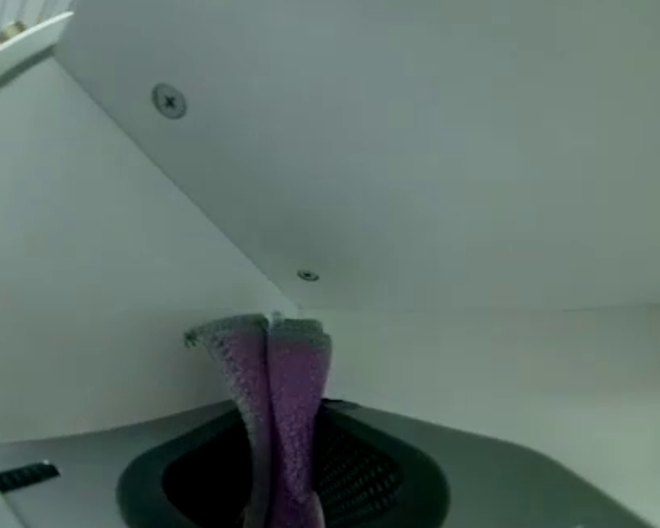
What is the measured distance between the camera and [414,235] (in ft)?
0.39

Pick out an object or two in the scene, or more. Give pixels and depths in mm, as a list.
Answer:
- purple cloth [281, 470]: 78 mm

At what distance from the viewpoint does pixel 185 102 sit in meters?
0.07

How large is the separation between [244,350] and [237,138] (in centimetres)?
8.2

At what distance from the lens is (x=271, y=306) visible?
0.18m

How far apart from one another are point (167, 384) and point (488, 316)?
204mm

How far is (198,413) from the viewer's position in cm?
7.1

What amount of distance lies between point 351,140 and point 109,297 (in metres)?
0.11

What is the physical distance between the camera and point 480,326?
0.16 m

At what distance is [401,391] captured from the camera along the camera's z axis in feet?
0.51

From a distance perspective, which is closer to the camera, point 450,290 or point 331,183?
point 331,183

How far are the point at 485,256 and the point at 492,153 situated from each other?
0.06 meters

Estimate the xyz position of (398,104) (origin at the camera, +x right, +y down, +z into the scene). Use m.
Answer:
(0.022, -0.049, 0.070)

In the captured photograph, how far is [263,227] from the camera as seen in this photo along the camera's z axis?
0.426 ft

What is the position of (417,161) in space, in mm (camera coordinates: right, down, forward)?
(32, -37, 85)

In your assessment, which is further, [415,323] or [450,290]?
[415,323]

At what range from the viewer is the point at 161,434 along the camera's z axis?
0.171 feet

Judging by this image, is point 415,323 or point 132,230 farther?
point 415,323
